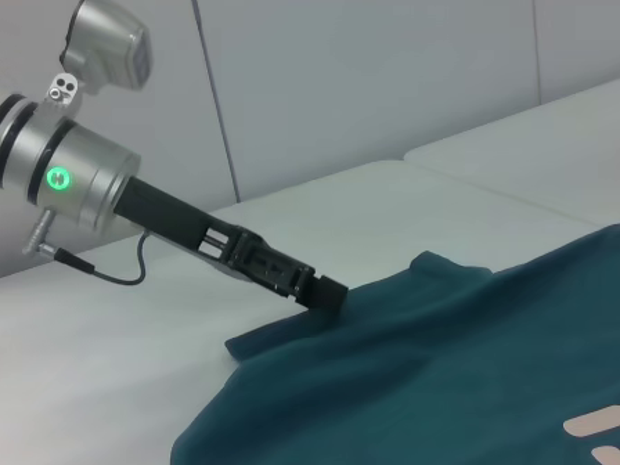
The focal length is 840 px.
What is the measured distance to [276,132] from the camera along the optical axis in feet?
2.942

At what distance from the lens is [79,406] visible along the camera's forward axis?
0.541m

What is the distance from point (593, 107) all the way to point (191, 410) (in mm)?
630

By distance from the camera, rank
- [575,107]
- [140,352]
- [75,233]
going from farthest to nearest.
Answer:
[575,107] > [75,233] > [140,352]

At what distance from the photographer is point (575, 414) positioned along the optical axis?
42.8 centimetres

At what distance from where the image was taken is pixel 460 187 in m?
0.790

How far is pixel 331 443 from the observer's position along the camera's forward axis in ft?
1.454

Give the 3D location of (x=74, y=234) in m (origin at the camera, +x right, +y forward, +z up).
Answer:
(-0.235, 0.835, -0.002)

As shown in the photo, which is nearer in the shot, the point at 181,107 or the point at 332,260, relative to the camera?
the point at 332,260

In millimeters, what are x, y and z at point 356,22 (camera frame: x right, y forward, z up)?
(49, 895, 222)

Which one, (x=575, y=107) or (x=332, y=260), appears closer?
(x=332, y=260)

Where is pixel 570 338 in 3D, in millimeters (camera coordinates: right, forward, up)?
(154, 499, -63)

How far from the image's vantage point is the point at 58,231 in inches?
32.65

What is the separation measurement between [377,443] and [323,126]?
20.86 inches

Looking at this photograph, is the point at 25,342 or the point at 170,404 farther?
the point at 25,342

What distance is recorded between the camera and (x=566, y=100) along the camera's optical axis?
99.4cm

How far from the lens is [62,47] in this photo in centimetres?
78.5

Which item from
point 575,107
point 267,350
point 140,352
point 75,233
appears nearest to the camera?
point 267,350

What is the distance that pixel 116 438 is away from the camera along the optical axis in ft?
1.633

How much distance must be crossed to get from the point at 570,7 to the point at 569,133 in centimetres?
20.0

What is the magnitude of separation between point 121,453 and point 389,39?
1.909 feet

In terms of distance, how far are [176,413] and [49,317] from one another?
0.220 m

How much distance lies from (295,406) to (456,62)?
588mm
